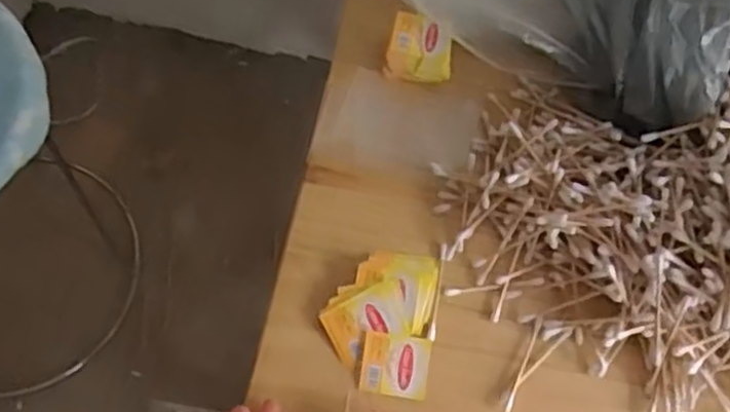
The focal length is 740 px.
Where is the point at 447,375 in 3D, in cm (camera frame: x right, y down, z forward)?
(5.4, 11.1, 49.1)

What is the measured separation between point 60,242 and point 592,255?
898mm

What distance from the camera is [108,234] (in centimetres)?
99.7

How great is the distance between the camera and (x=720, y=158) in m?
0.499

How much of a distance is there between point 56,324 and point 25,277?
0.109 m

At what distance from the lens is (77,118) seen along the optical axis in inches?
40.77

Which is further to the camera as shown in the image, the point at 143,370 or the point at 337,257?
the point at 143,370

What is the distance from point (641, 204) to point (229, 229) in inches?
26.24

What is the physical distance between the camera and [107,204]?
100.2 cm

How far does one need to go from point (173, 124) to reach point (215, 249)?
0.651 ft

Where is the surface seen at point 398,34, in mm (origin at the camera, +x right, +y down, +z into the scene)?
(25, -129, 558)

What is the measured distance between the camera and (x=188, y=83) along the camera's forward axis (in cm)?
109.6

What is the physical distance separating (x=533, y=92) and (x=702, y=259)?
0.174m

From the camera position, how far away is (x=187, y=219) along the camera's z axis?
1.029 metres

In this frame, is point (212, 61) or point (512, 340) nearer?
point (512, 340)

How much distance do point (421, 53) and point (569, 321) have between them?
217 mm

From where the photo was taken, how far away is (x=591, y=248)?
506mm

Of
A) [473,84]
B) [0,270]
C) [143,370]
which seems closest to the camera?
[473,84]

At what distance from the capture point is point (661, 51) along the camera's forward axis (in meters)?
0.504

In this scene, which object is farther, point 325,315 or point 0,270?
point 0,270

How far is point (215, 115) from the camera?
3.573 ft

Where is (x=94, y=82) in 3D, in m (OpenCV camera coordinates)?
(-0.394, -0.180, 1.069)

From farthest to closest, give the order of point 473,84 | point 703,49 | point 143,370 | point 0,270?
point 0,270 → point 143,370 → point 473,84 → point 703,49
